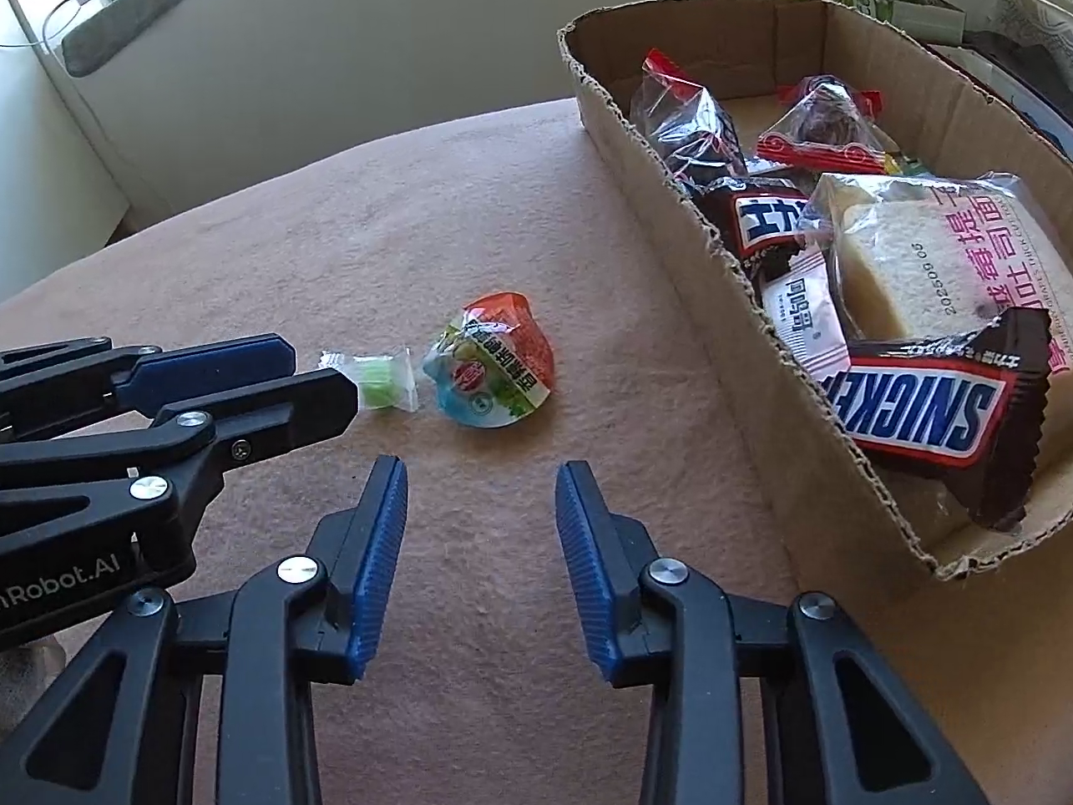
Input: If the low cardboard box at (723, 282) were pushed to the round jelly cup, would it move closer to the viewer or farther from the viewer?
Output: farther
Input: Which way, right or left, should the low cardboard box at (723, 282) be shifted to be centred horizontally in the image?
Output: left
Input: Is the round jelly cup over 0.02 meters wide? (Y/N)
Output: Y
